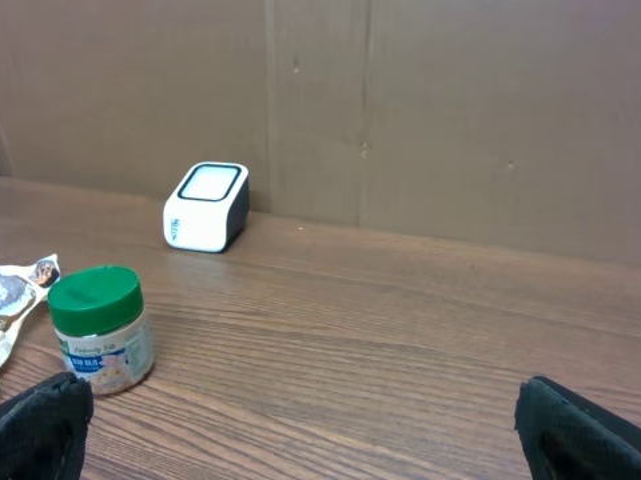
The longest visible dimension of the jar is 0.099 m.
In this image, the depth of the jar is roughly 0.310 m.
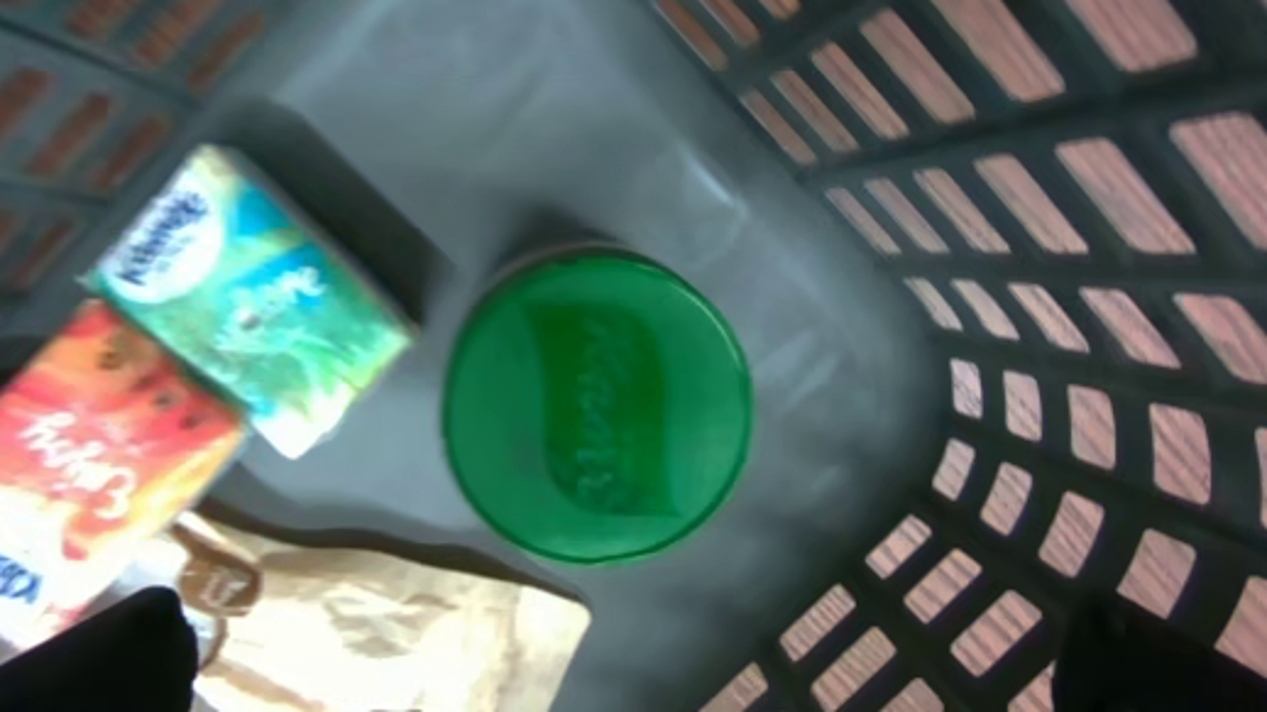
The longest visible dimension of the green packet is 0.073 m.
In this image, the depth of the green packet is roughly 0.206 m.
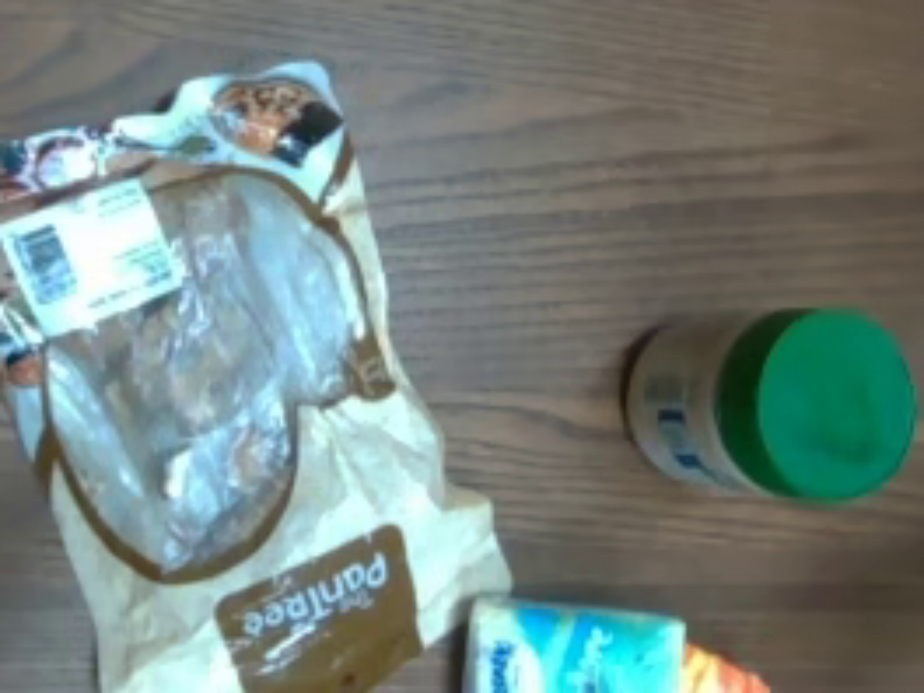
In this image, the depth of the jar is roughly 0.374 m.
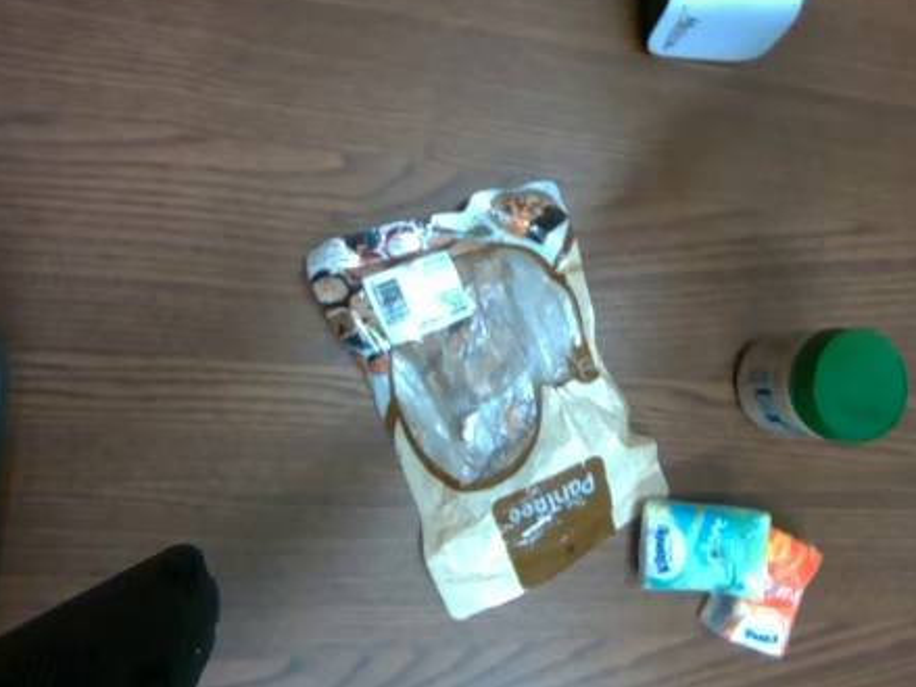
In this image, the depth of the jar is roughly 0.377 m.
